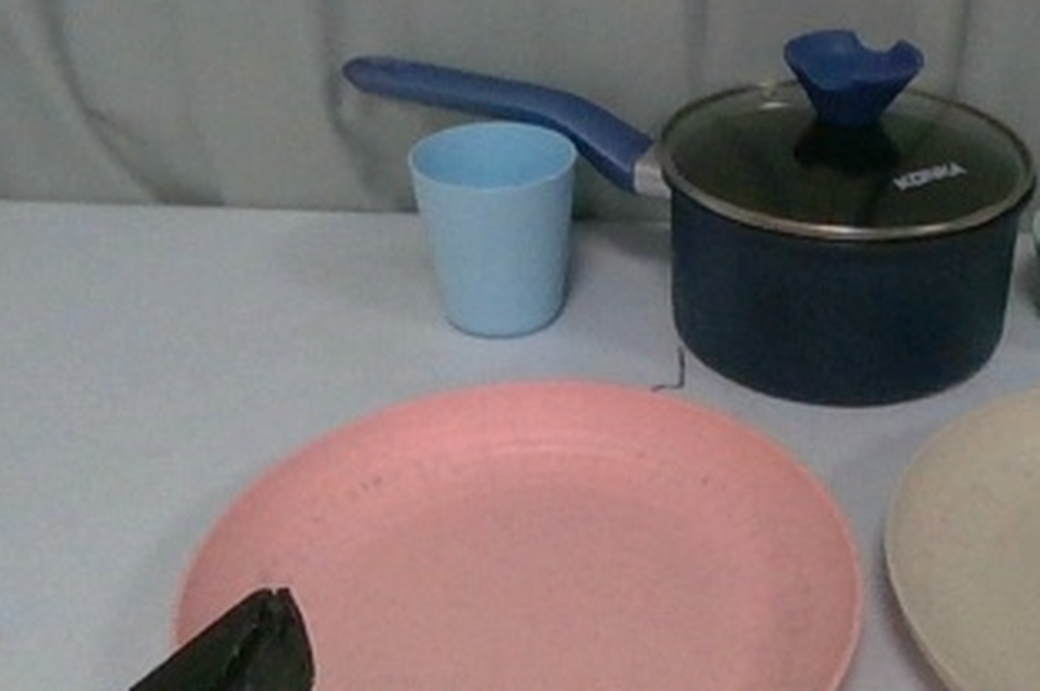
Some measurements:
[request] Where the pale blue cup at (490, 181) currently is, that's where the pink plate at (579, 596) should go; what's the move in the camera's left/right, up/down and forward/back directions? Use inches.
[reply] Left by 2.3 inches, up by 6.5 inches and forward by 6.5 inches
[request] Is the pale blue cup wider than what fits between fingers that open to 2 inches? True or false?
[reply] True
